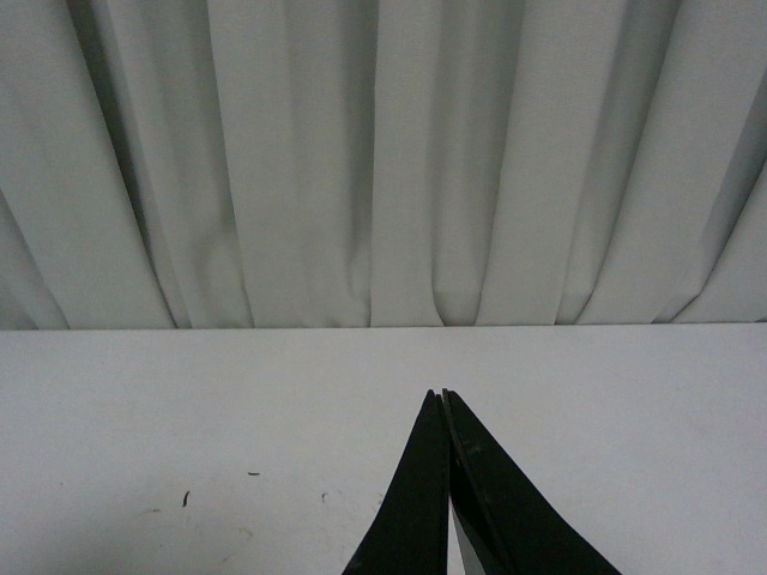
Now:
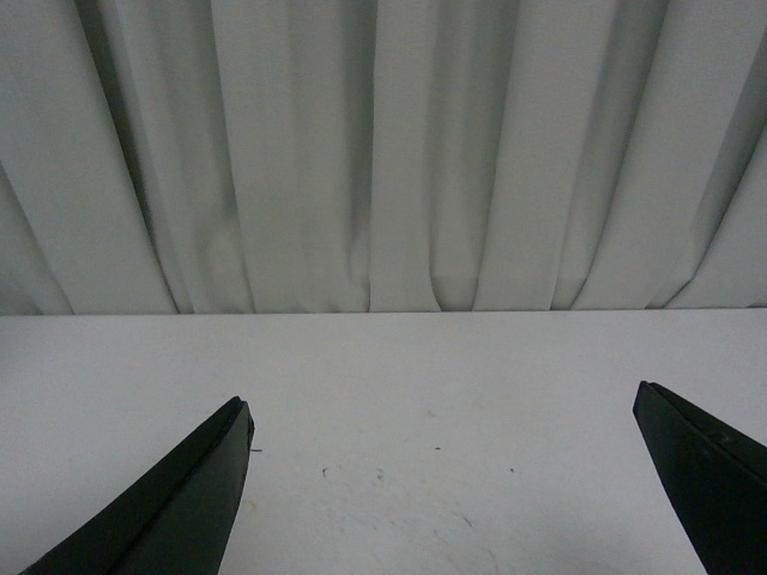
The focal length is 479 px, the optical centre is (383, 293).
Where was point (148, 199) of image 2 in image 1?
[144, 213]
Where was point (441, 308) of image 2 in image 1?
[444, 323]
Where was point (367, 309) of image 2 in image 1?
[368, 324]
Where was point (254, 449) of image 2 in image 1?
[251, 473]
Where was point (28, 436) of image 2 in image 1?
[19, 458]
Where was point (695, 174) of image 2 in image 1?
[704, 187]
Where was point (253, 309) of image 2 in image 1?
[252, 324]
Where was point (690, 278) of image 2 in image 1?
[698, 292]
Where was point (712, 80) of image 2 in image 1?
[722, 93]
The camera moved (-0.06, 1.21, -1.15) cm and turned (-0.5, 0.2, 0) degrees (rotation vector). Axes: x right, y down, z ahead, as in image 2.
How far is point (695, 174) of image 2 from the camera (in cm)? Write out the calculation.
Same point in image 1: (704, 187)
Lens distortion: small
With the camera's turn undone = (704, 187) rotated by (0.5, -0.2, 0) degrees = (702, 183)
Disparity in y = 183 - 174 = 9 px, too small to triangulate
Depth ≈ 46.5 cm
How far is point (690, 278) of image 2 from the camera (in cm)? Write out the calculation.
Same point in image 1: (698, 292)
Lens distortion: small
With the camera's turn undone = (698, 292) rotated by (0.5, -0.2, 0) degrees = (696, 288)
Disparity in y = 288 - 278 = 10 px
Pixels from centre = 288 - 293 = -5 px
Depth = (focal length * move down - pixels from centre * move ahead) / disparity = (479 * 1.21 - (-5) * (-1.15)) / 10 = (579.59 - 5.75) / 10 = 573.84 / 10 = 57.4 cm
